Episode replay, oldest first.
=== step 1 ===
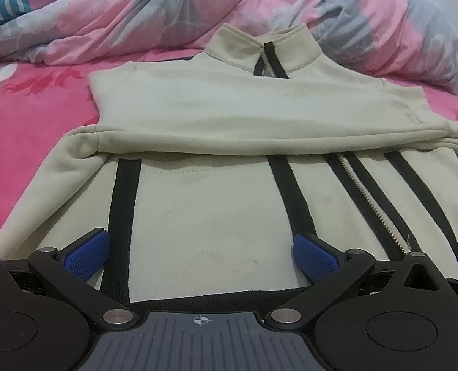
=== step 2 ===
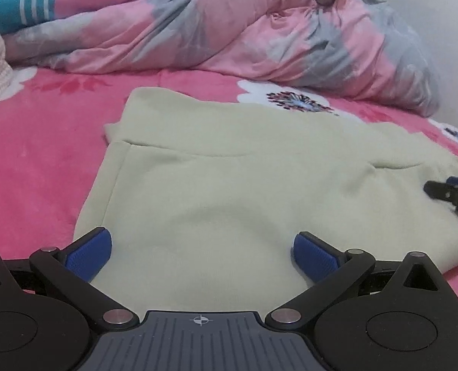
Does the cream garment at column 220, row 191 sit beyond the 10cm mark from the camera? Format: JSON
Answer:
{"value": true}
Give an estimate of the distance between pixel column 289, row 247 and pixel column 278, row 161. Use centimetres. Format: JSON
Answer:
{"value_cm": 8.2}
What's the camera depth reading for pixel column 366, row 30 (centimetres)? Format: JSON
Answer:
{"value_cm": 57.9}
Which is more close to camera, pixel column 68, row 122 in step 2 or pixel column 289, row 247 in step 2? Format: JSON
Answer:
{"value": "pixel column 289, row 247 in step 2"}
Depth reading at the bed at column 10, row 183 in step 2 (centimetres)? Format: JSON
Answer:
{"value_cm": 16.1}
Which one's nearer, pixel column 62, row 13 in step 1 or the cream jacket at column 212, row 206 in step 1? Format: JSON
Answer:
{"value": "cream jacket at column 212, row 206 in step 1"}
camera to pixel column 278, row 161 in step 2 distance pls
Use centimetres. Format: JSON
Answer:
{"value_cm": 21.3}
